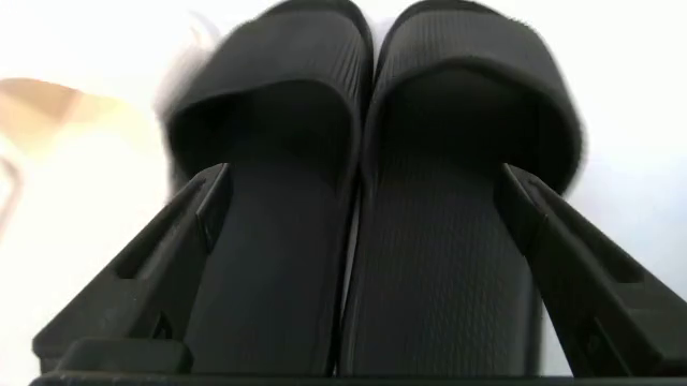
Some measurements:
The z-distance from the camera to point 403,193 is 19.6 centimetres.
Point 68,258 sits 25.6 centimetres from the camera.
In this image, the depth of point 289,184 is roughly 20.2 centimetres.
